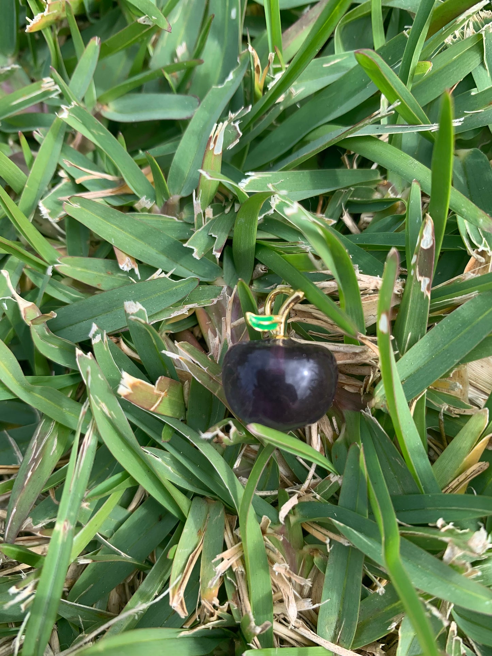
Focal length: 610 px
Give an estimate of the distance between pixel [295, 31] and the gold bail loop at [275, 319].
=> 7.9 cm
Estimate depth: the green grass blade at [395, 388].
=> 10.2 cm
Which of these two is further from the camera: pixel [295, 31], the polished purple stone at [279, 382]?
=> pixel [295, 31]
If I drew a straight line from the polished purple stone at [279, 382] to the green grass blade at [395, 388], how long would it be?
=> 1.9 cm
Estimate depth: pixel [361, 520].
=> 11.0 cm
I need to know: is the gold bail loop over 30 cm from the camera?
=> no
